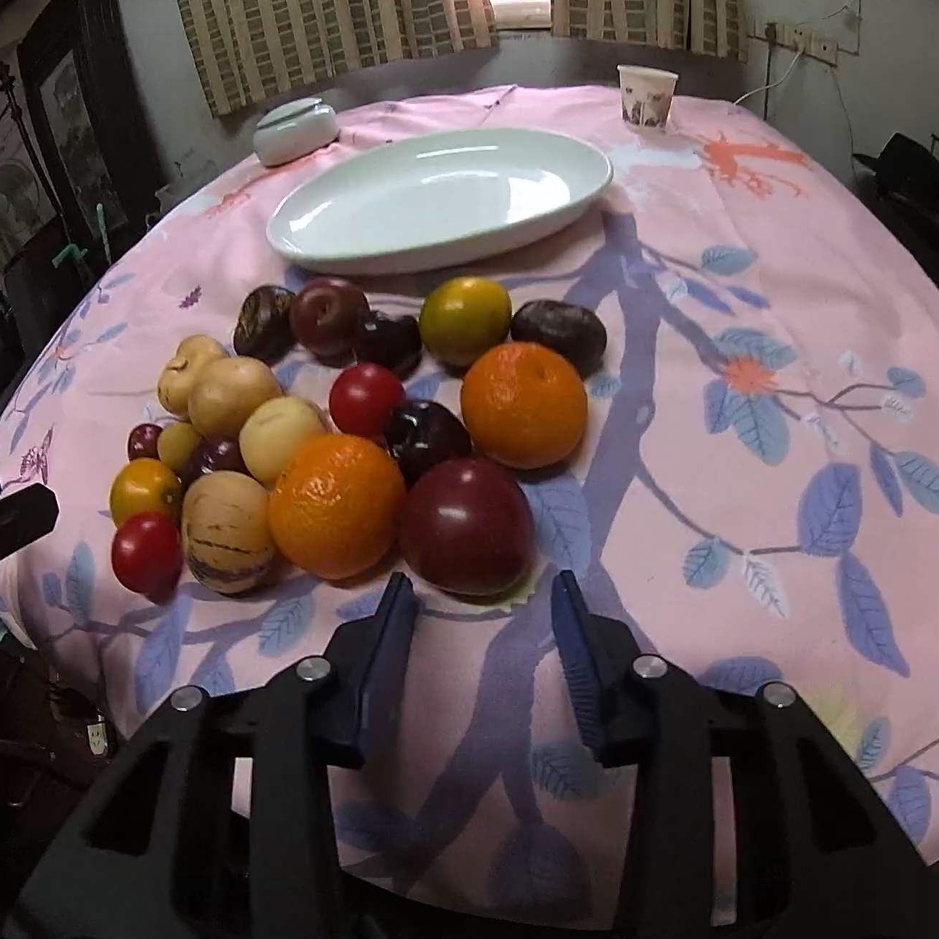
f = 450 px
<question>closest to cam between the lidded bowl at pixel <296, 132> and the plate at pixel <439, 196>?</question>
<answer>plate</answer>
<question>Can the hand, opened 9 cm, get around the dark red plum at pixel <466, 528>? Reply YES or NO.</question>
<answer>YES</answer>
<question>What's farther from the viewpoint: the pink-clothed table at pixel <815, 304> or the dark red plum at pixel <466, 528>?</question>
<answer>pink-clothed table</answer>
